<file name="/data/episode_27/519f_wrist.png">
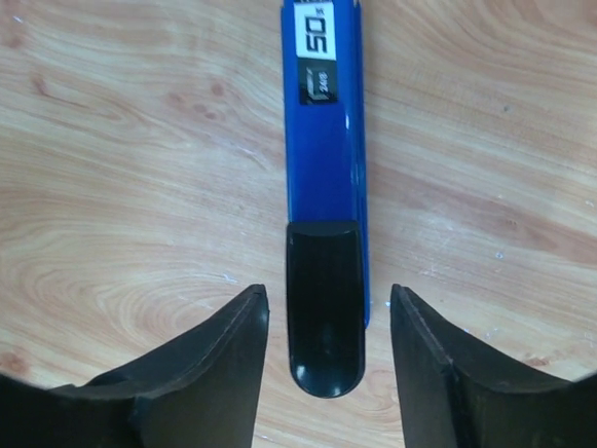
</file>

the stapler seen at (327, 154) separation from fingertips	4.8 cm
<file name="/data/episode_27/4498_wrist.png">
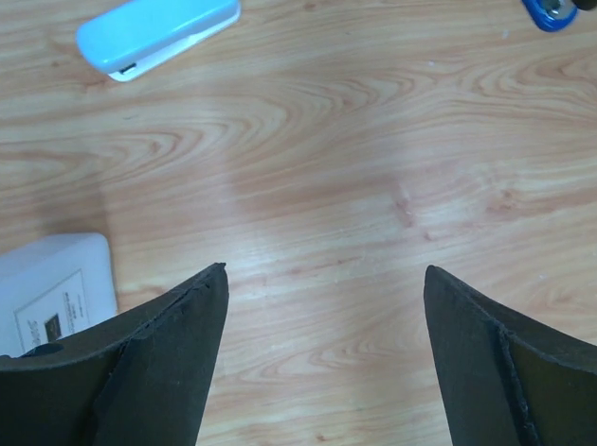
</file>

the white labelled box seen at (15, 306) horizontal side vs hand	Left
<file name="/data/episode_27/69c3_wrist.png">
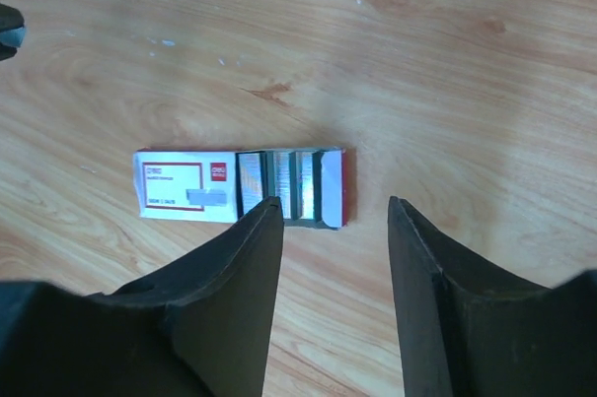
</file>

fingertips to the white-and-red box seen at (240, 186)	8.7 cm
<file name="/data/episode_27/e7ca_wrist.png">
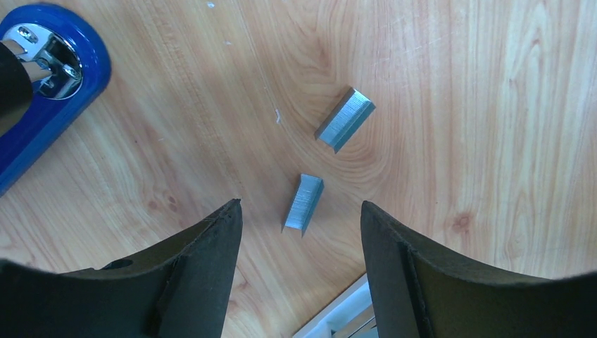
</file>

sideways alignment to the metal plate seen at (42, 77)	Left by 9.4 cm
